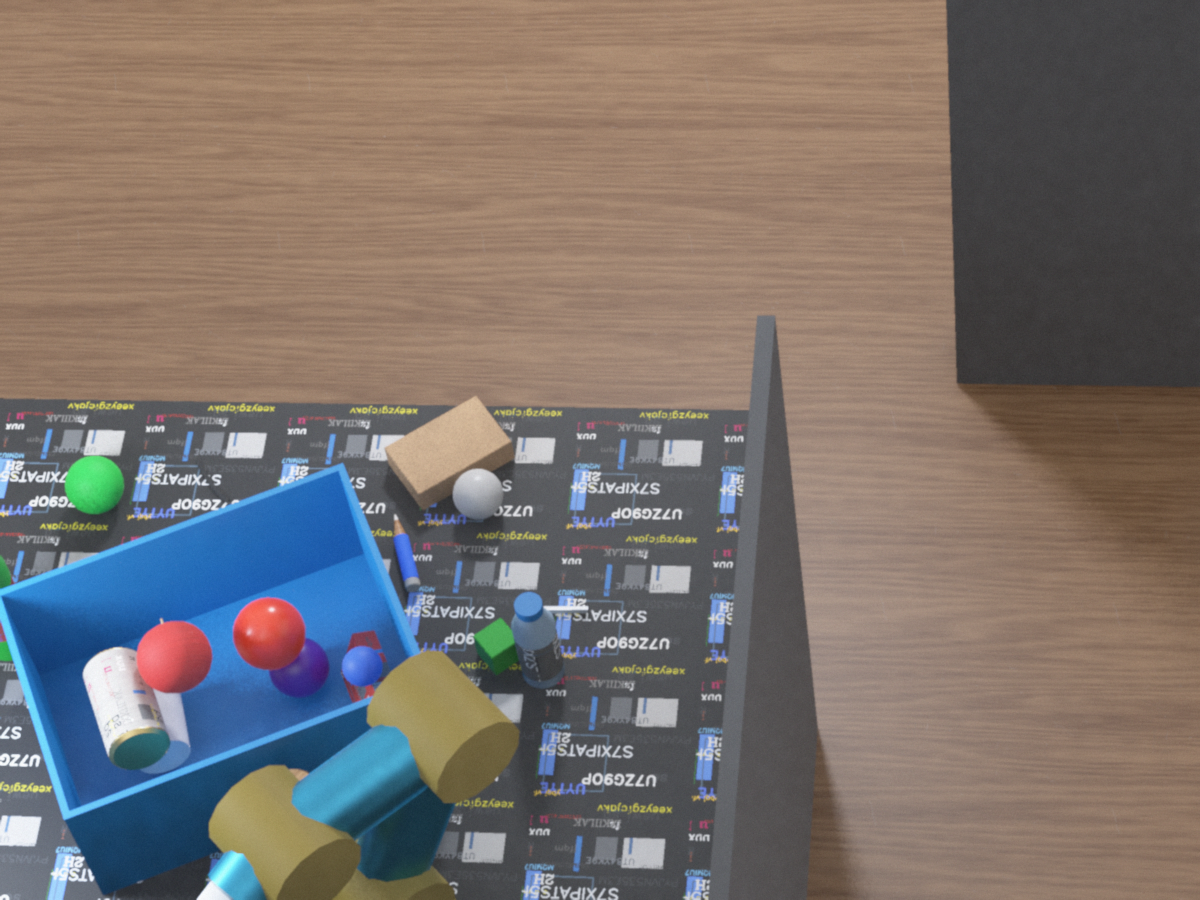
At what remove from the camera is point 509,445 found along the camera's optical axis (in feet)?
11.978

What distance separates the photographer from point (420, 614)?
3.568m

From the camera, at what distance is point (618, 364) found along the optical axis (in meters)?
4.667

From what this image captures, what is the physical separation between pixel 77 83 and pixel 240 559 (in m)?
1.762

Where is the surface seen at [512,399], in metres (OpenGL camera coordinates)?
(-0.127, 0.073, -4.652)

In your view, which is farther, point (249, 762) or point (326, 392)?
point (326, 392)

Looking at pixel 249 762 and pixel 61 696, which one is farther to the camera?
pixel 61 696

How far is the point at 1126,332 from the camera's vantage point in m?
4.442

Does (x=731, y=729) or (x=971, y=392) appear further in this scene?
(x=971, y=392)

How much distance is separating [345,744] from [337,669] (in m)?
0.195

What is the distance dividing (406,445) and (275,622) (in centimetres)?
33.4

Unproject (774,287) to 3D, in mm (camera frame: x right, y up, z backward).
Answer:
(256, 239, -4717)

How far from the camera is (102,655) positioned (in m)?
3.404

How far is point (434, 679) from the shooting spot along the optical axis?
3099 mm

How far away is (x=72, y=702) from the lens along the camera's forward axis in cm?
354.7

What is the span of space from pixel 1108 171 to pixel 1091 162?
0.094 feet

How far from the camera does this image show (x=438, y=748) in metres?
3.063
